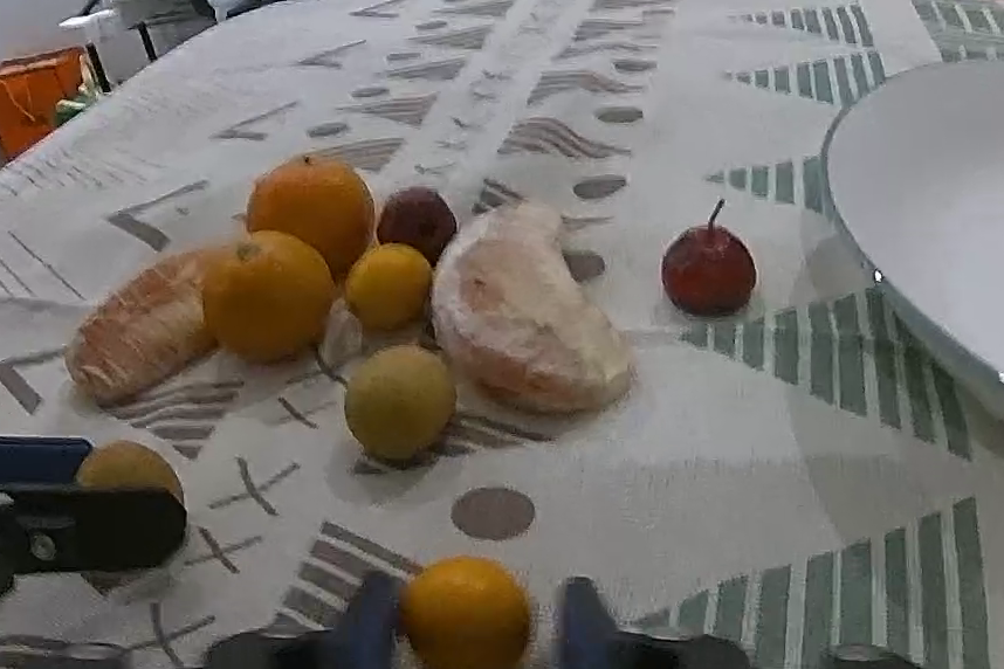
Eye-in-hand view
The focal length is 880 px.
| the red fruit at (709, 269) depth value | 22.6 cm |
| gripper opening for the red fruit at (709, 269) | 2.6 cm |
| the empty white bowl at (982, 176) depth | 24.1 cm |
